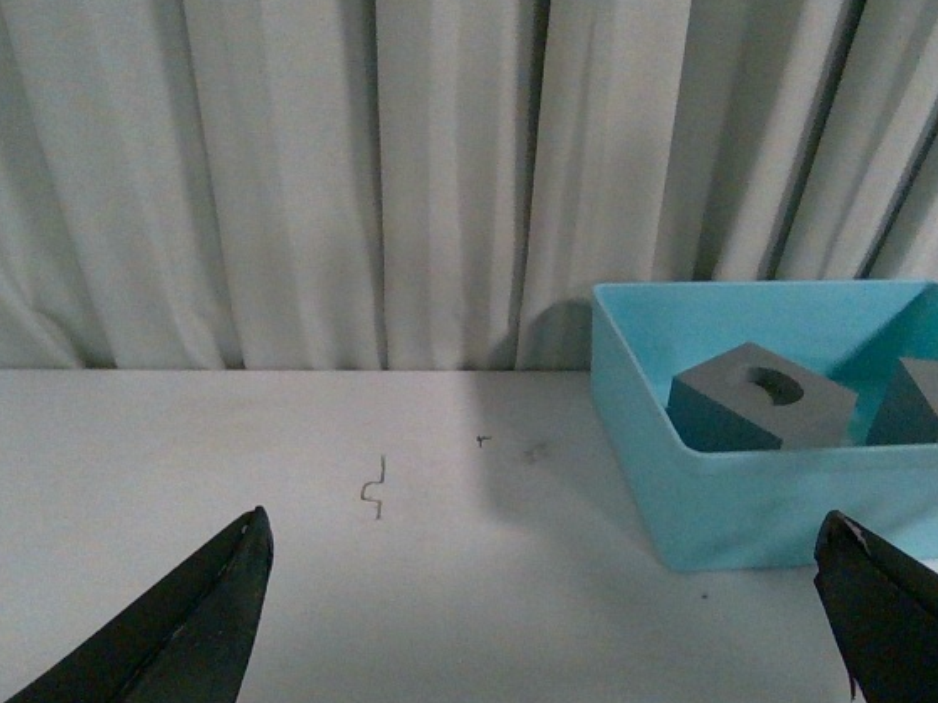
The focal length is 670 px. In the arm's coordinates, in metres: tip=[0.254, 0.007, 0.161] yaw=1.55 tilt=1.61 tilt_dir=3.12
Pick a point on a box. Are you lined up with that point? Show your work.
Box: at (789, 502)
Where the gripper would land, going straight down: below the image
Offset right in the image ≈ 0.186 m
Offset up in the image ≈ 0.232 m
Image right, in the arm's axes = (cos(yaw), sin(yaw)) = (cos(1.55), sin(1.55)) = (0.021, 1.000)
Image up, in the arm's axes = (-sin(yaw), cos(yaw)) = (-1.000, 0.021)
Move = offset right × image right + offset up × image up = 0.186 × (0.021, 1.000) + 0.232 × (-1.000, 0.021) = (-0.228, 0.191) m
Target = tip + move = (0.254, 0.007) + (-0.228, 0.191) = (0.026, 0.198) m
Length of the move = √((-0.228)² + 0.191²) = 0.297 m
Lined up (within 0.02 m)? 0.297 ≥ 0.02, so no
